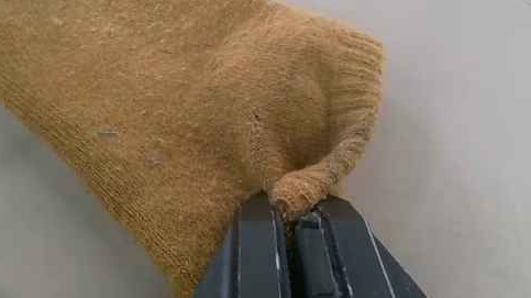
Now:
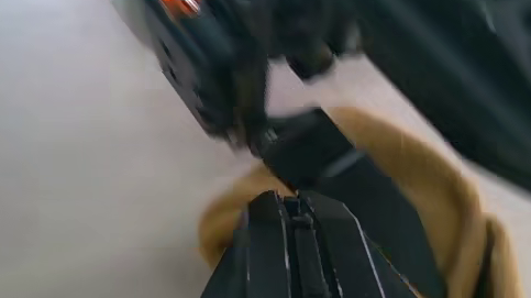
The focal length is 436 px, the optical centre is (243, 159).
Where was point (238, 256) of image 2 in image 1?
on the gripper
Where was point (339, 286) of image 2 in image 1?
on the gripper
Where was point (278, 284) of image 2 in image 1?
on the gripper
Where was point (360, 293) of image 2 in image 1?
on the gripper
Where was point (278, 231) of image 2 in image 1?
on the gripper
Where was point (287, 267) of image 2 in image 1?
on the gripper
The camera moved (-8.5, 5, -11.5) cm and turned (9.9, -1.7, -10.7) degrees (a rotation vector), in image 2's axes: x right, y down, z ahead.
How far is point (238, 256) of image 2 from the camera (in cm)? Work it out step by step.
In image 1: it moves with the camera, so can't triangulate
Estimated depth ≈ 7.0 cm
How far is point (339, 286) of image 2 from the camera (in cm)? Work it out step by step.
In image 1: it moves with the camera, so can't triangulate
Estimated depth ≈ 6.2 cm
